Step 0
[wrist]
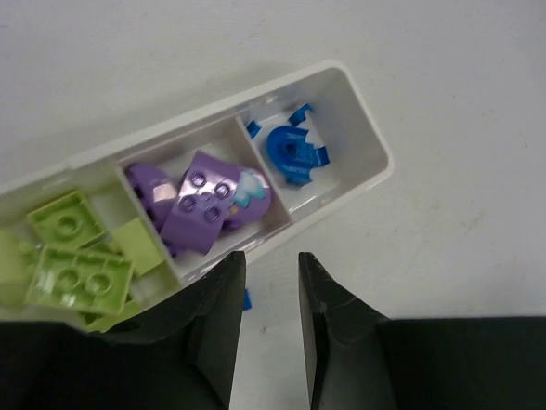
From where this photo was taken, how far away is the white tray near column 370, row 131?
278 mm
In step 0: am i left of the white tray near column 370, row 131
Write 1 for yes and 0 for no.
1
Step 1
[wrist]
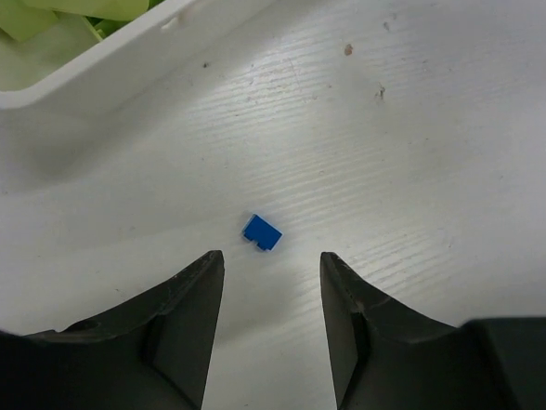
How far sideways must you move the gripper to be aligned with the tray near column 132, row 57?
46 mm left
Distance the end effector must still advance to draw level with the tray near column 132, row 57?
34 mm
